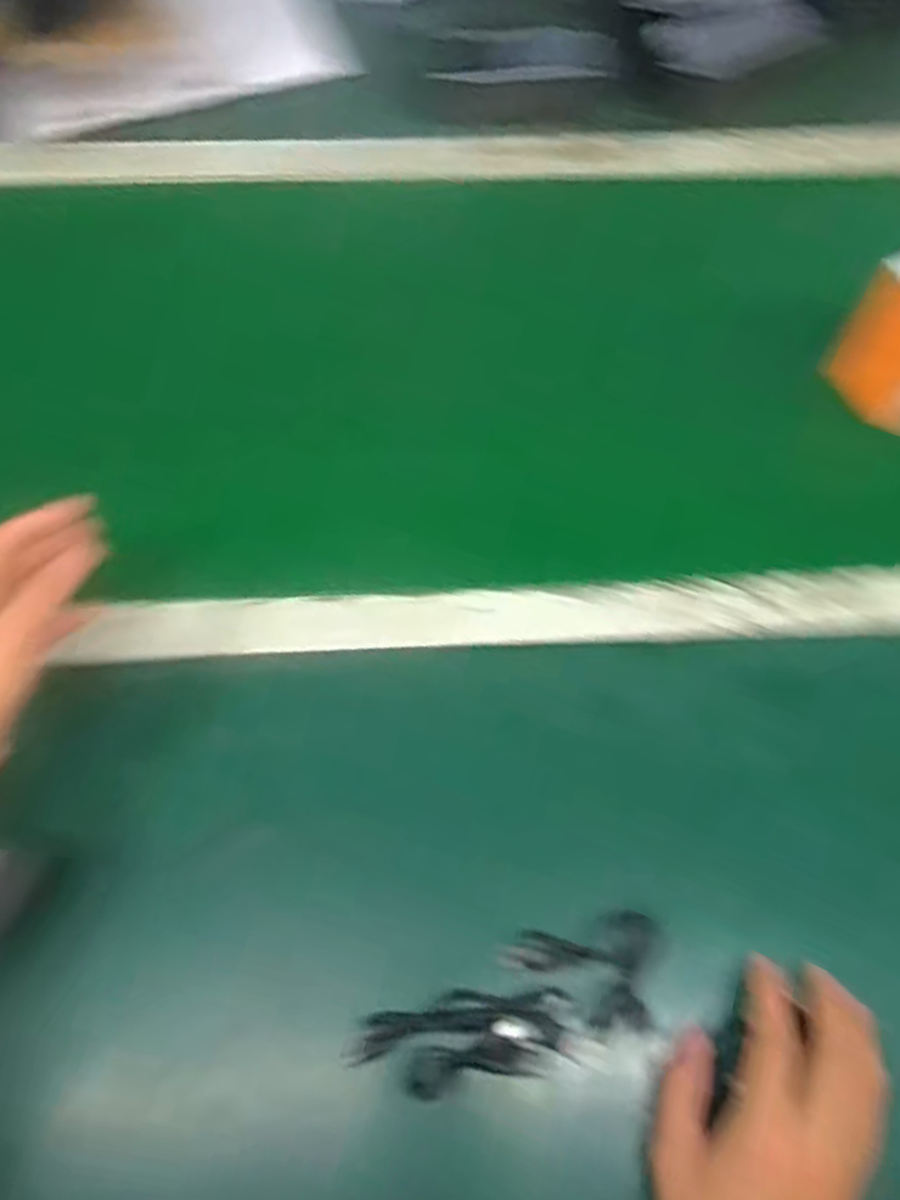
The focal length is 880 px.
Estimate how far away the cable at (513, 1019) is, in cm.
49.3
